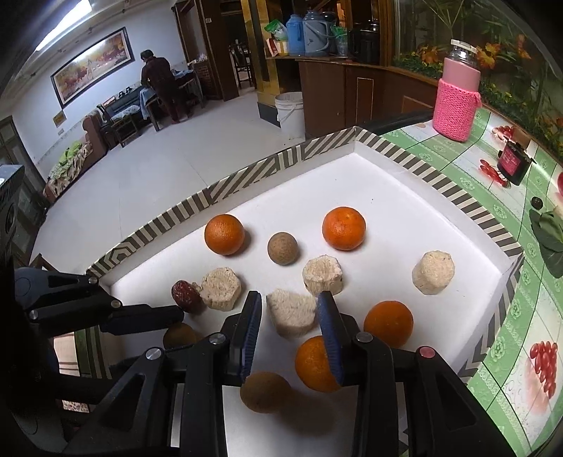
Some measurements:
direct distance pixel (133, 390)–the orange seen at (312, 364) ... 3.2 inches
direct distance pixel (272, 313)–pixel (213, 296) ... 1.6 inches
direct distance pixel (403, 336)–pixel (285, 221) ... 5.1 inches
direct distance pixel (175, 268)–pixel (191, 103) ... 151.0 inches
the orange seen at (312, 364) observed depth ... 3.7 inches
pixel (191, 103)-pixel (213, 296) closer to camera ... Pixel (213, 296)
camera-to-pixel (133, 390) distance ... 1.8 inches
pixel (272, 313) depth estimate ... 4.8 inches
